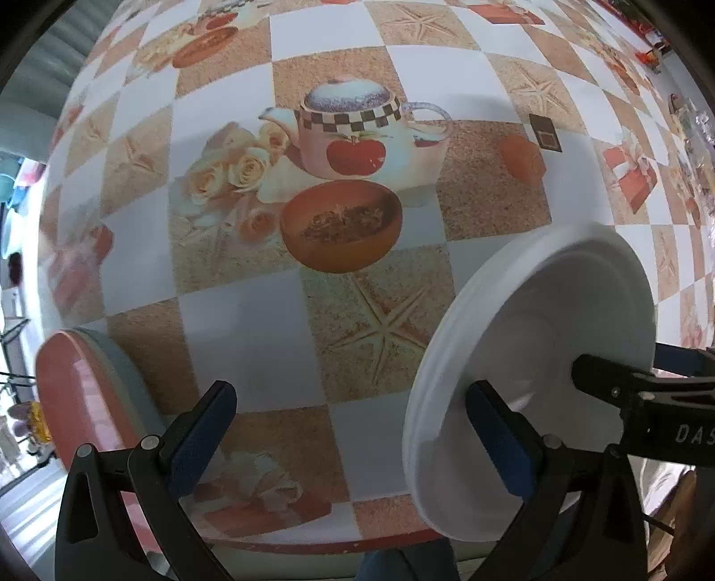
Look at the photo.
Seen from the camera, the surface at (252, 105) lies at a depth of eleven centimetres.
The range from the camera to the surface at (365, 203) is eleven centimetres.
The surface at (188, 406) appears at a camera distance of twelve centimetres.
The surface at (252, 105) and the surface at (203, 271) sit about nine centimetres from each other.
Looking through the camera, the surface at (308, 163) is about eleven centimetres away.
